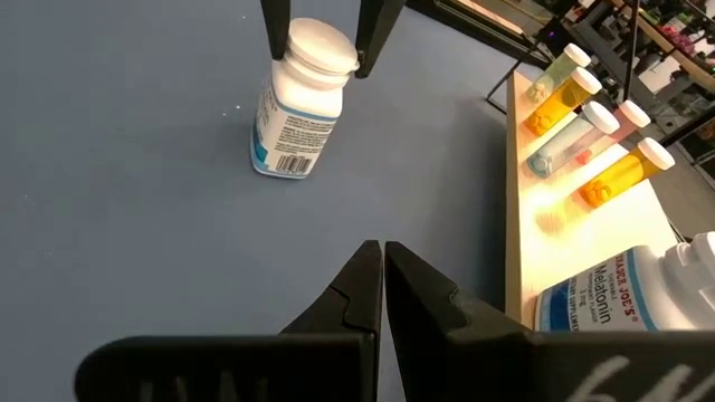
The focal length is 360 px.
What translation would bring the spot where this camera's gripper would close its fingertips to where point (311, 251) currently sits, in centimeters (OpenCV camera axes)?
(-3.5, 1.0, 9.3)

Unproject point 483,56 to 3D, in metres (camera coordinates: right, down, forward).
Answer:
(0.185, -0.207, 0.524)

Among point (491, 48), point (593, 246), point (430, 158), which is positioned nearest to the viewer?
point (593, 246)

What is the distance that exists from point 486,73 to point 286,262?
42.1 centimetres

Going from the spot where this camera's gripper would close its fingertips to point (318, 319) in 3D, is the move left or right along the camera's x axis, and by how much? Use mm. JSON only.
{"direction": "left", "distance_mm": 17}

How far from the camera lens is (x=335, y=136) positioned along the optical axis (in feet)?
0.892

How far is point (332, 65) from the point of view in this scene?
0.564 feet

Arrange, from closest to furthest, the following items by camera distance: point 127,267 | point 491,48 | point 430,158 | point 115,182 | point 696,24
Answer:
point 127,267, point 115,182, point 430,158, point 491,48, point 696,24

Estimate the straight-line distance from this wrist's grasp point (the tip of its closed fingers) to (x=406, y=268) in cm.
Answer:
2.4

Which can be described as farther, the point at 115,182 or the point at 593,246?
the point at 593,246

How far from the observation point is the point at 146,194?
0.587ft

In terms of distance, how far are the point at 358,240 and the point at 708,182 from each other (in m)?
4.585

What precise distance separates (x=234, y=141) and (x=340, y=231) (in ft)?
0.284

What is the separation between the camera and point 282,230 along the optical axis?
7.93 inches

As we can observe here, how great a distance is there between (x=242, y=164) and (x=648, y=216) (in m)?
0.368

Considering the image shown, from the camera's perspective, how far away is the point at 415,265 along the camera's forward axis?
0.087 meters

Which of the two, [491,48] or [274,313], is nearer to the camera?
[274,313]

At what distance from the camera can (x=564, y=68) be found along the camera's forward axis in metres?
0.345

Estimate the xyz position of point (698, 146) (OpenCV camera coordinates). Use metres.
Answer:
(3.179, -0.490, 3.334)

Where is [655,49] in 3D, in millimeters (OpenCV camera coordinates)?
(2220, -1110, 2664)

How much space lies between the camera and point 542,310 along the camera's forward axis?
175 millimetres

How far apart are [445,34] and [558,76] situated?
20.2 cm

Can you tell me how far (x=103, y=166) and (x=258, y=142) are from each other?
0.077 metres

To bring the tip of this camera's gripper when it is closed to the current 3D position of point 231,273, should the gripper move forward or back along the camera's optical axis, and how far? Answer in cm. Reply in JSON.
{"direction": "forward", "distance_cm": 6.5}

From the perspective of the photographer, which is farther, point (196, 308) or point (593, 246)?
point (593, 246)

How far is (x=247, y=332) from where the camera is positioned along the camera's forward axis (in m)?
0.161

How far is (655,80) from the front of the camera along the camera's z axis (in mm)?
2680
